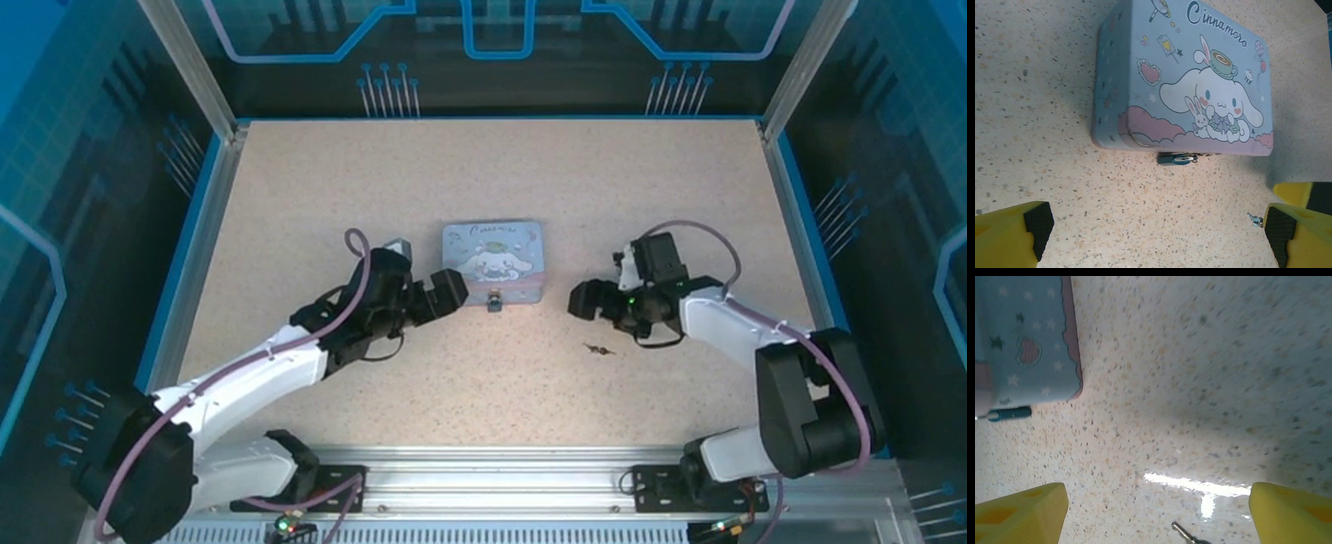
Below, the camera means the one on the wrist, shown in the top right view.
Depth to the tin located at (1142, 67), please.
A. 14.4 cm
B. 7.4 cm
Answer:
A. 14.4 cm
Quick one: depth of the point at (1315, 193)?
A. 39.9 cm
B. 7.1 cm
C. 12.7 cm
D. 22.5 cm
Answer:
D. 22.5 cm
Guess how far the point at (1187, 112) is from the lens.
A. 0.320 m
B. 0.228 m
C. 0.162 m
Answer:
C. 0.162 m
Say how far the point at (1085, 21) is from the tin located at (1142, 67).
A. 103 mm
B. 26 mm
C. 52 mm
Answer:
A. 103 mm
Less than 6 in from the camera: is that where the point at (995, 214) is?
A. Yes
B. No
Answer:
A. Yes
